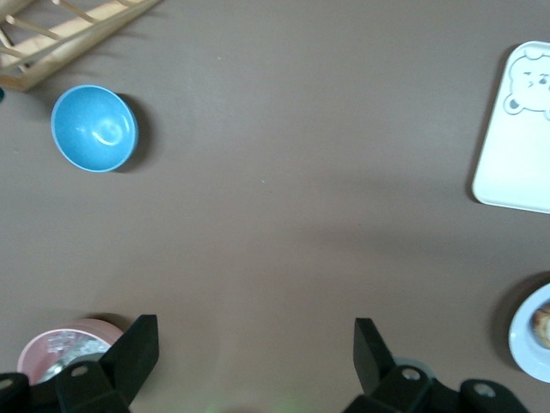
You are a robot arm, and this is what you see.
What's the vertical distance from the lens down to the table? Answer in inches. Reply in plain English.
The lens's height over the table is 23.2 in.
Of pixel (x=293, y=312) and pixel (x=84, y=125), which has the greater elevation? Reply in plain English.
The one that's higher is pixel (x=84, y=125).
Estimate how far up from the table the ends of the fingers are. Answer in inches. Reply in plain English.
To bring its tips level with the table, the hand must descend 17.4 in.
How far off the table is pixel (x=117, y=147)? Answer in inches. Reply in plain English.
Relative to the table, the height of pixel (x=117, y=147) is 0.6 in.
